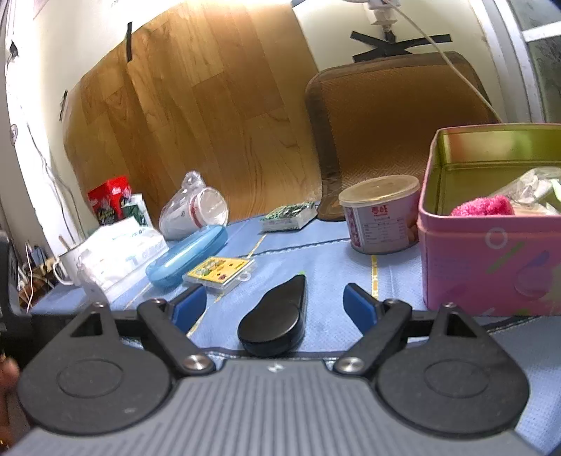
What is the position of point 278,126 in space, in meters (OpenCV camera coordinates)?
(0.006, -0.191, 0.478)

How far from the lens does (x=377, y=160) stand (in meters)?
0.42

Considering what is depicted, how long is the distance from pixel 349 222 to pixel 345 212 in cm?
1.1

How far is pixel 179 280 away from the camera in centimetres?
30.0

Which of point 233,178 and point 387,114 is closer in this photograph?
point 387,114

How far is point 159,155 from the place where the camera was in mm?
553

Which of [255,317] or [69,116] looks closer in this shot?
[255,317]

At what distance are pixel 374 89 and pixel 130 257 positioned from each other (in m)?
0.48

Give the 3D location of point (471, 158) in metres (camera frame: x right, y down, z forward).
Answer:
(0.291, -0.101, 0.297)

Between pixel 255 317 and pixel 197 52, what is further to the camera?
pixel 197 52

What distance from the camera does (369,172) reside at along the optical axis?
0.43 m

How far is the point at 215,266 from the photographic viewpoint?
29.4cm

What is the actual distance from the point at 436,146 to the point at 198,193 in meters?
0.40

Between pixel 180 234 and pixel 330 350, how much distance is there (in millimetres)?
424

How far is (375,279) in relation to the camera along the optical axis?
7.58 inches

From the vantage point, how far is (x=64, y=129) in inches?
22.44

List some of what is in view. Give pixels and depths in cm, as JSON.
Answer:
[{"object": "tin", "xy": [491, 267], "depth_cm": 10.1}, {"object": "blue cloth", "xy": [396, 277], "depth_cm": 18.3}, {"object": "pink sock", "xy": [484, 206], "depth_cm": 12.7}]

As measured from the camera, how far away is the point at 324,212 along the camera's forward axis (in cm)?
36.3
